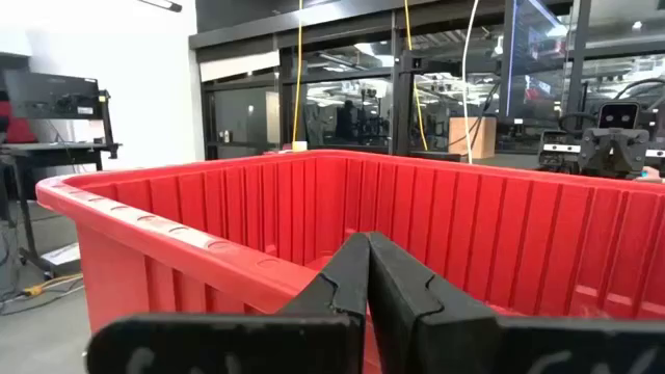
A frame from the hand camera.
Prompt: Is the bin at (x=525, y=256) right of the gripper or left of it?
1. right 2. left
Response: 1

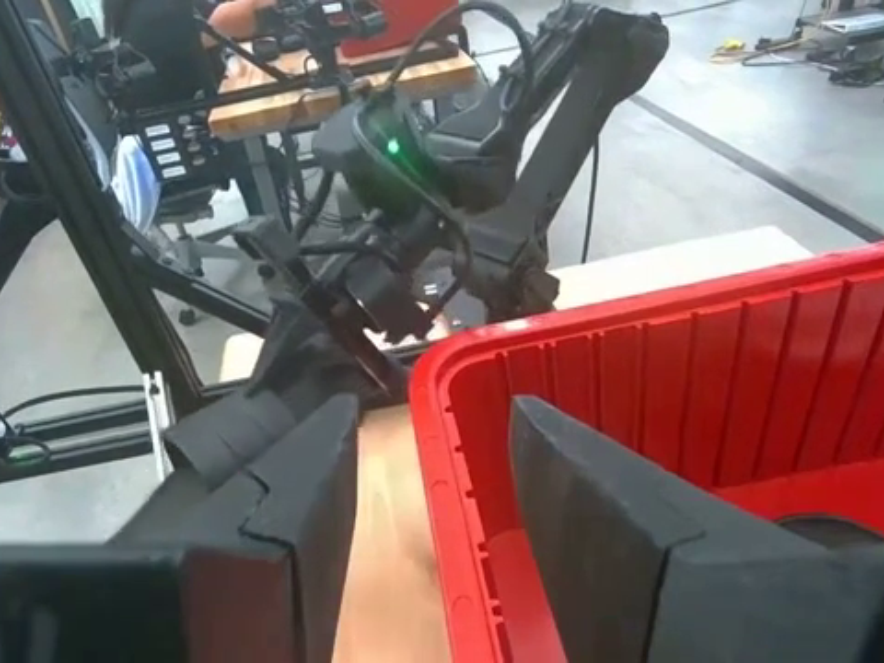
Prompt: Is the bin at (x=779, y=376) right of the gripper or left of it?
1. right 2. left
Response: 1

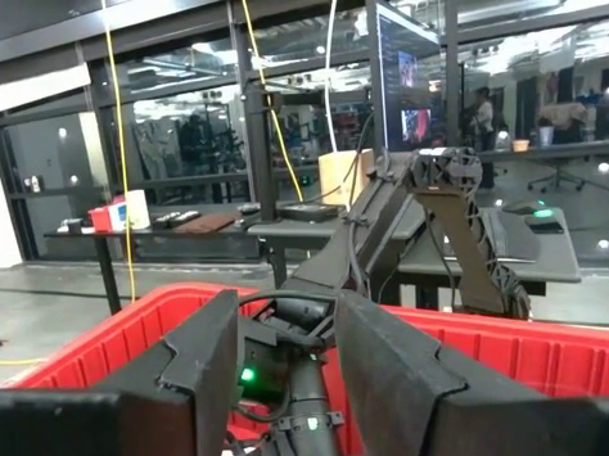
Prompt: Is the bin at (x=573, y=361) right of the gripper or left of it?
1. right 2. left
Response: 1

